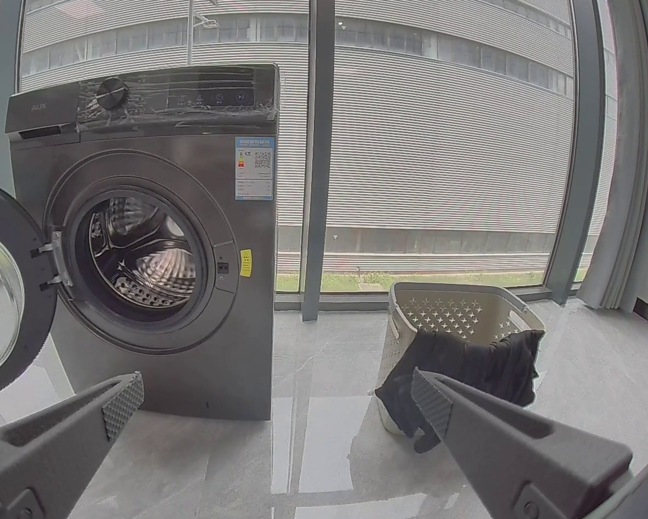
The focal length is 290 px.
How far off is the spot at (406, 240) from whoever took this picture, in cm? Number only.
131
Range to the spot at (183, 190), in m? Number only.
0.46
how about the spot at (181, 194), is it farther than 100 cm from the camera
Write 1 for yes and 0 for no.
0
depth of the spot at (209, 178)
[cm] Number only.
45
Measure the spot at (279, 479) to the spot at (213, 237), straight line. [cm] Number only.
57
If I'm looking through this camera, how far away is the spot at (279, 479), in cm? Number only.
57
